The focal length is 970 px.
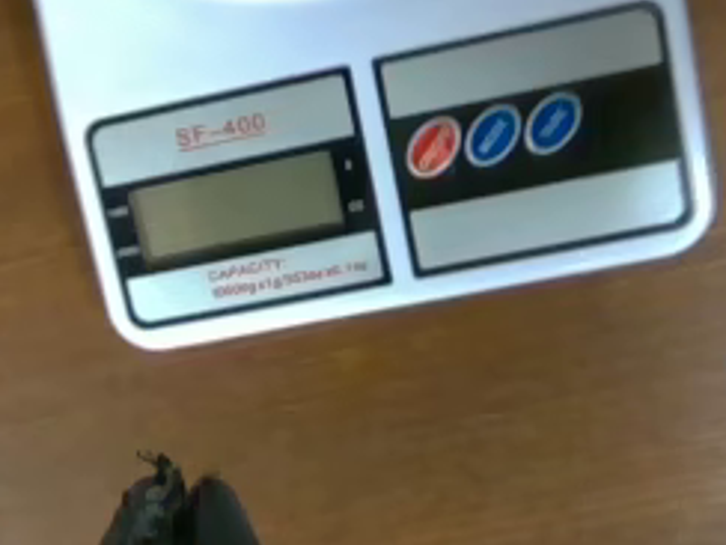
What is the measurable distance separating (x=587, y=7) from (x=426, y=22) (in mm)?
38

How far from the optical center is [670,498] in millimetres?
273

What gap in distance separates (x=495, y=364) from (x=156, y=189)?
0.101 m

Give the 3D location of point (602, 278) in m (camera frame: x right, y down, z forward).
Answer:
(0.061, 0.001, 0.266)

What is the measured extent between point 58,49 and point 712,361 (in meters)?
0.186

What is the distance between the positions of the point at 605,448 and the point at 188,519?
0.671ft

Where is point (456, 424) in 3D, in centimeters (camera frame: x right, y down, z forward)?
(2.3, 4.0, 27.0)

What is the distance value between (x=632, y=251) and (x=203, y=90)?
0.112 meters

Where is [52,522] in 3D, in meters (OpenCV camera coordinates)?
(-0.089, 0.071, 0.271)

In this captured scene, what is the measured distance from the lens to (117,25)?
0.757 feet

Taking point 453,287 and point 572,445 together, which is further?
point 572,445

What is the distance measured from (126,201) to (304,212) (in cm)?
4.6

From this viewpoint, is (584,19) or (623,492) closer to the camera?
(584,19)

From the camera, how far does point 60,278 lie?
26.2cm

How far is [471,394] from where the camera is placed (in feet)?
0.882

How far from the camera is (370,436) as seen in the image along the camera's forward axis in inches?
10.61

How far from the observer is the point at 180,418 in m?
0.268

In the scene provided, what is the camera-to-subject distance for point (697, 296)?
0.267 metres

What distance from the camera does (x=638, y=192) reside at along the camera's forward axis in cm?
24.7

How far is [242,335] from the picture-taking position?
265mm

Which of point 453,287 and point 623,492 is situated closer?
point 453,287
